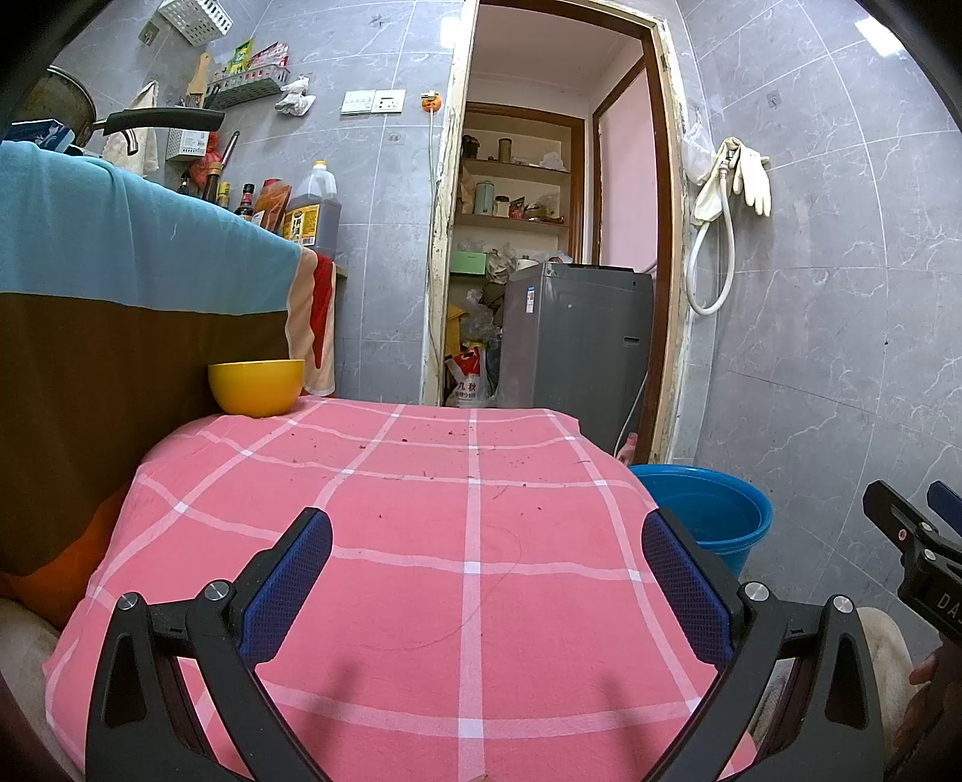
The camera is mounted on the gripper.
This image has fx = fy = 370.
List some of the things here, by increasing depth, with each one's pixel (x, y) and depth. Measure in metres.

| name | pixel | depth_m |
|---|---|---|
| pink checkered tablecloth | [487, 600] | 0.173 |
| yellow bowl | [255, 388] | 0.368 |
| blue plastic bucket | [726, 515] | 0.482 |
| white glove | [750, 175] | 0.615 |
| plastic jug | [311, 219] | 0.637 |
| white glove | [707, 207] | 0.755 |
| grey washing machine | [576, 340] | 1.318 |
| green box | [462, 261] | 1.913 |

